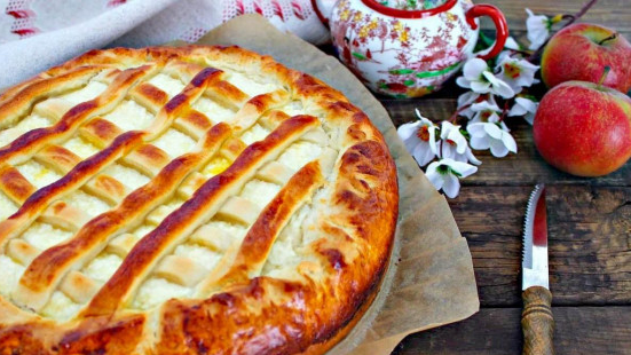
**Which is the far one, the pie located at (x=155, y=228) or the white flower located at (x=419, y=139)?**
the white flower

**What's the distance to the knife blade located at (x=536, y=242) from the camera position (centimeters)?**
~65.3 cm

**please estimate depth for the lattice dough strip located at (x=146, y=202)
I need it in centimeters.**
~58.8 cm

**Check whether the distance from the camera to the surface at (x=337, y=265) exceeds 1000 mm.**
nope

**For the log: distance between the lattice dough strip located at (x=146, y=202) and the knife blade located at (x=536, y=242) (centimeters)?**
~24.7 cm

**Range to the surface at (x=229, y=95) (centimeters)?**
~67.0 cm

